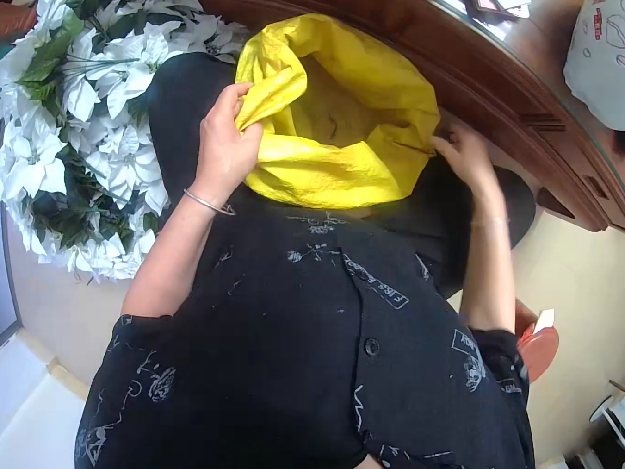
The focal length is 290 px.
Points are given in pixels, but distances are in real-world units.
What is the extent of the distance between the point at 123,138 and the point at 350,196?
1.405ft

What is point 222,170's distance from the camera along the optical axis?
275 millimetres

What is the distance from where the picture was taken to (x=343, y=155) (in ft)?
1.214

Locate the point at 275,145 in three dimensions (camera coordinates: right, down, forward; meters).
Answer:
(-0.044, -0.105, 0.321)

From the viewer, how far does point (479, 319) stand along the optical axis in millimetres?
321

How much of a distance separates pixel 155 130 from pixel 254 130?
0.167 metres

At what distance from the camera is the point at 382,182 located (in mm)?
451

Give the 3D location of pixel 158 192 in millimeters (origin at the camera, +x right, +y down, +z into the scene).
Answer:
(-331, -93, 544)

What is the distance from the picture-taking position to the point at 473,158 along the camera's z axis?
0.352m

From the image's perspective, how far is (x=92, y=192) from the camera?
47.4 cm

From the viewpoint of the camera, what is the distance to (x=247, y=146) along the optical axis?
11.22 inches

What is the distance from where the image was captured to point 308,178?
1.235 ft

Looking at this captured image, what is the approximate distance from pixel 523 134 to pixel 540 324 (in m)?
0.515

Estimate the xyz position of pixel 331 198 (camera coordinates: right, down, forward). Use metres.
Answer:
(0.027, -0.054, 0.421)

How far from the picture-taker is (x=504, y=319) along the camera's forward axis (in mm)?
301
